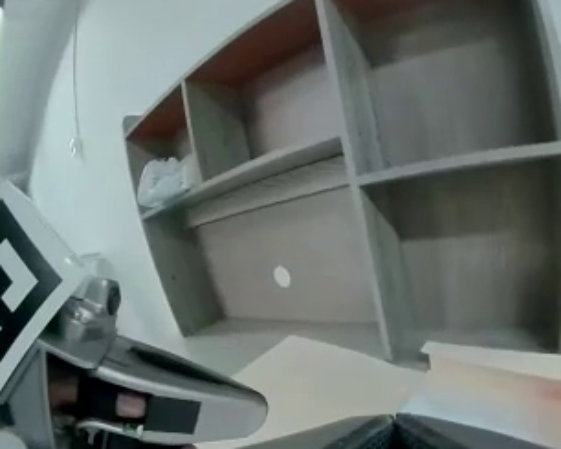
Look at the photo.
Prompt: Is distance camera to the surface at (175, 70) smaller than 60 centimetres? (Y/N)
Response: N

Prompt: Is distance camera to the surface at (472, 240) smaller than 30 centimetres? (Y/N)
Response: N

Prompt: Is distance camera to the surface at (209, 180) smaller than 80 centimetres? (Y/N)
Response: Y

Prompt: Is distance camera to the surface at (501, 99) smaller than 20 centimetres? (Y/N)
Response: N

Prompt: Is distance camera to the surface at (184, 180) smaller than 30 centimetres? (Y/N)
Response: N

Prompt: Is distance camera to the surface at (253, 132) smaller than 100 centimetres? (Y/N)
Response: Y

